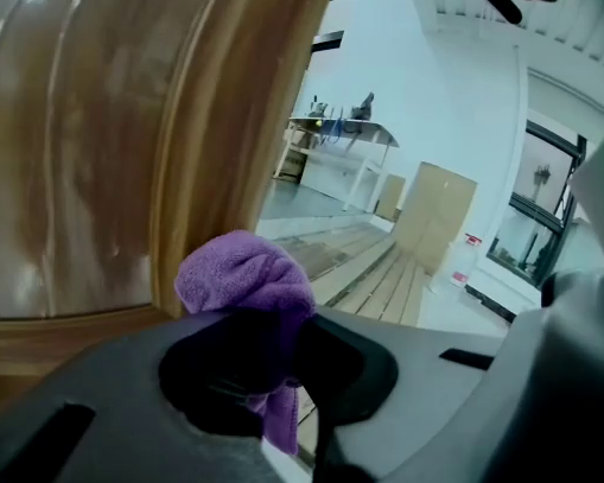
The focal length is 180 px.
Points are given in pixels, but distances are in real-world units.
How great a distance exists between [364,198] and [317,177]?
69.1cm

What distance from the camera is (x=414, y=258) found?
5.815ft

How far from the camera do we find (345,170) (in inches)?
78.02

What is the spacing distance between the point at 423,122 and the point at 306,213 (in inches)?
69.56

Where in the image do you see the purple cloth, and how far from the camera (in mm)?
(243,272), 94 mm

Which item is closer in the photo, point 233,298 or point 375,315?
point 233,298

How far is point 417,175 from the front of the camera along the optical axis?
1685mm

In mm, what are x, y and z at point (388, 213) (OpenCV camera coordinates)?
(957, -290, 1903)

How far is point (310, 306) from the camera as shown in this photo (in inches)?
3.60

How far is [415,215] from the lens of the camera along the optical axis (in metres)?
1.757

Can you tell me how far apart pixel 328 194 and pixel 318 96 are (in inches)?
72.82

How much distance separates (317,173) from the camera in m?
2.198

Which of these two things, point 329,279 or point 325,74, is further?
point 325,74

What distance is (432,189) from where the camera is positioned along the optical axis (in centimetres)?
162.4

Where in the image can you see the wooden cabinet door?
(37, 127)

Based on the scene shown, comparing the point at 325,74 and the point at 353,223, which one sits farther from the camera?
the point at 325,74

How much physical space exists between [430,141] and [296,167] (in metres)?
1.615

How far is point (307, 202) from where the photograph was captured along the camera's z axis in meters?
1.355

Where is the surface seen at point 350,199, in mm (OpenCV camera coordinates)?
(418, -343, 1489)
